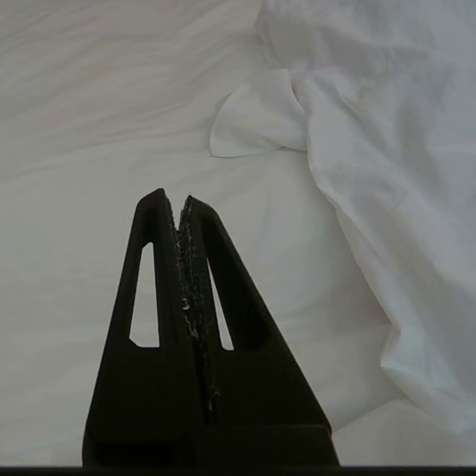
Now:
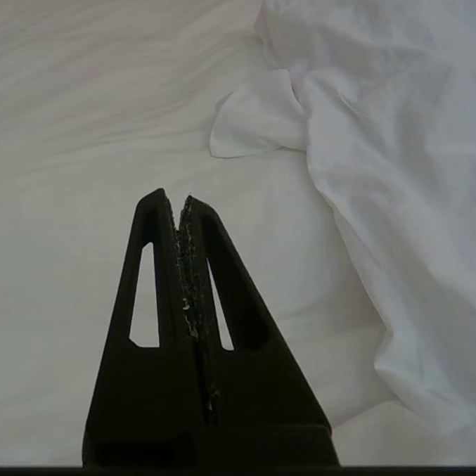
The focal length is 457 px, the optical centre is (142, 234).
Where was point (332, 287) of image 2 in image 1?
[333, 286]
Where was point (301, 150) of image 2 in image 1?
[301, 149]
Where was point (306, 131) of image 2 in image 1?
[306, 131]
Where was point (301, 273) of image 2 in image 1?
[303, 272]
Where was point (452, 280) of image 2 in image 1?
[454, 280]
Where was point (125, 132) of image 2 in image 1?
[125, 132]
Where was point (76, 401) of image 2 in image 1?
[76, 402]
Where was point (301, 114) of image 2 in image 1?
[302, 113]
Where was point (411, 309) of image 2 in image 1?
[413, 309]
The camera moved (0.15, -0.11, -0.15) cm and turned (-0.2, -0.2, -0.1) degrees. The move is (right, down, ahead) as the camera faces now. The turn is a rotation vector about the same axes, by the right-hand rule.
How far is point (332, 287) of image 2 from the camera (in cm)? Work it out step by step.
In image 1: (333, 286)
Lens distortion: small
With the camera's turn undone = (333, 286) rotated by (0.2, 0.2, 0.1) degrees = (335, 285)
Parallax in x = 335 - 332 = 3 px, too small to triangulate
Depth by eye ~ 32.4 cm
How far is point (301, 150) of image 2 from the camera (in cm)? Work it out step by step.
In image 1: (301, 149)
Lens distortion: small
With the camera's turn undone = (301, 149) rotated by (0.2, 0.2, 0.1) degrees = (303, 148)
Parallax in x = 303 - 301 = 2 px, too small to triangulate
Depth by eye ~ 37.3 cm
